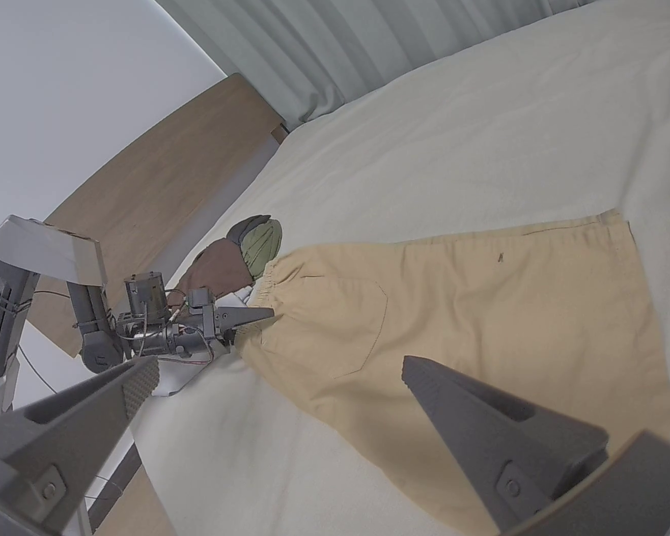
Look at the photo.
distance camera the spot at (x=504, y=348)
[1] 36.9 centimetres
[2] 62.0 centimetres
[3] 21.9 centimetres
3

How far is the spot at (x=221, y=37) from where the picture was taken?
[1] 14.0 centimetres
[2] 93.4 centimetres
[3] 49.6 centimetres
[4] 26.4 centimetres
2

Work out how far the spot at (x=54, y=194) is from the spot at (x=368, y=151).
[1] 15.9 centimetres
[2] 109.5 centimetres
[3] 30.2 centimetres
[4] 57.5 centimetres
2

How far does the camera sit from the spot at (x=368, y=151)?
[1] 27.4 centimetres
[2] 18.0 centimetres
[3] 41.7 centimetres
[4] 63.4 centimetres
4

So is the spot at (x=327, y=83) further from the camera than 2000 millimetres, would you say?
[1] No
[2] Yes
1

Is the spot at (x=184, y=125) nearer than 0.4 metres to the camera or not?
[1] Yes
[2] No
2

